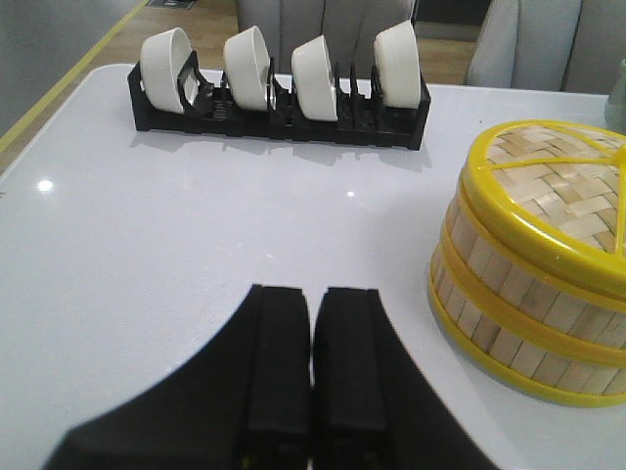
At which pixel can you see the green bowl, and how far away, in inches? I'd need a view that shows the green bowl, and this one doesn't.
